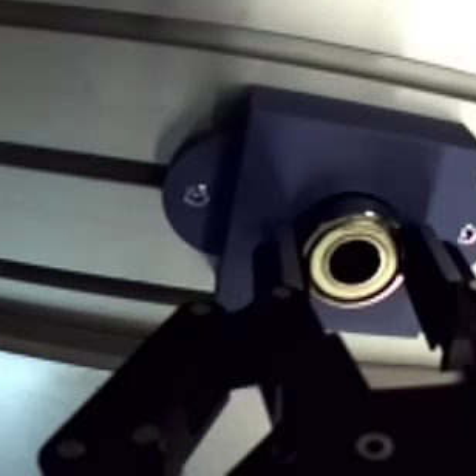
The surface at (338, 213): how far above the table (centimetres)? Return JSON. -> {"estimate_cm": 3}
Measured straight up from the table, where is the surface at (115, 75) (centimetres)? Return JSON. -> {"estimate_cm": 0}
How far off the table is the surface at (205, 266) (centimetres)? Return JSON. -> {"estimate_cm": 0}
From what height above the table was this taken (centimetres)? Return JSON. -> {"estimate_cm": 18}
